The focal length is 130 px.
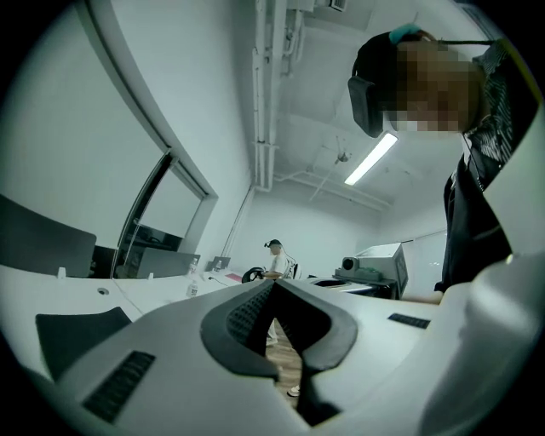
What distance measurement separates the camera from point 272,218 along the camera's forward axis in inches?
85.03

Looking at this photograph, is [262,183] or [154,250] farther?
[262,183]

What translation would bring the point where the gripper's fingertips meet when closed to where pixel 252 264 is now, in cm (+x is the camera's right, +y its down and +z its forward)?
(-32.8, 65.3, 179.8)

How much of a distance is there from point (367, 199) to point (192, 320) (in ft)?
9.743

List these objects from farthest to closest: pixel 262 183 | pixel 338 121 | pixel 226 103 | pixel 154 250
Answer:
1. pixel 262 183
2. pixel 338 121
3. pixel 226 103
4. pixel 154 250

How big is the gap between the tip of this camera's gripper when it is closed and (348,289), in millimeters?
91

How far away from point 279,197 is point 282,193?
88mm

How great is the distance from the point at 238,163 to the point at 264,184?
0.730m

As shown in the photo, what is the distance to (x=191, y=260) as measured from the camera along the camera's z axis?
3.368 ft

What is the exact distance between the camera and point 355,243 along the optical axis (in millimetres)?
2143

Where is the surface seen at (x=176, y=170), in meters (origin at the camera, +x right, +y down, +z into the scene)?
(-0.755, -0.375, 0.837)

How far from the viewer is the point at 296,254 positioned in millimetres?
2012

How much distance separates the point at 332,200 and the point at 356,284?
2479mm

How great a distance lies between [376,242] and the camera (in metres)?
2.186

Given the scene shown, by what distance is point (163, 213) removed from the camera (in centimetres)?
81.5

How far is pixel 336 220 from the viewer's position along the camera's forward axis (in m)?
2.243

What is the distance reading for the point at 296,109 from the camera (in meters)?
1.288

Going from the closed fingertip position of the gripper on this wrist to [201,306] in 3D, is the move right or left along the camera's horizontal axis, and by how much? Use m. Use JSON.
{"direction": "left", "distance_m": 0.050}

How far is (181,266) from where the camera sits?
92.4 centimetres

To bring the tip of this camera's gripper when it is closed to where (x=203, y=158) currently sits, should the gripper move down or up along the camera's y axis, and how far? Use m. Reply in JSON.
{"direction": "up", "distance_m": 0.541}

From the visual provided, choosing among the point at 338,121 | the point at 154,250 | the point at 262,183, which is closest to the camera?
the point at 154,250

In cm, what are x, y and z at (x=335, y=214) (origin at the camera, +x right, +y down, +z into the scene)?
(117.6, -8.3, 228.3)

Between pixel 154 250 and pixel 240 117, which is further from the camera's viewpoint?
pixel 240 117

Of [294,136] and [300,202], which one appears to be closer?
[294,136]

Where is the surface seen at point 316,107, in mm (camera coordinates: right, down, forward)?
(508, -1314, 1205)

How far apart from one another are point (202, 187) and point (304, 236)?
1657 mm

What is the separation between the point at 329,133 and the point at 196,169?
1.654 metres
